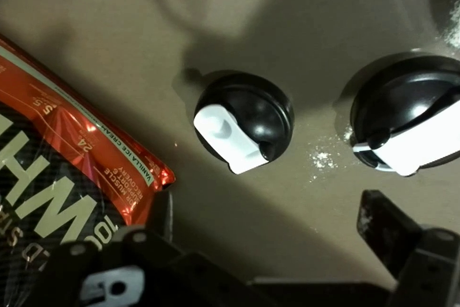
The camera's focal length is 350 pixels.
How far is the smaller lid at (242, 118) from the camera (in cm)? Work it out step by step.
True size ≈ 9.3 cm
Endpoints: (207, 87), (282, 154)
Size in pixels = √((282 - 207)² + (154 - 87)²) = 101 px
Depth = focal length × true size / size in pixels = 350 × 9.3 / 101 = 32.2 cm
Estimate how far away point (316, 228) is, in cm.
41.0
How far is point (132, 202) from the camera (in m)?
0.361
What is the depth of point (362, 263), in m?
0.426
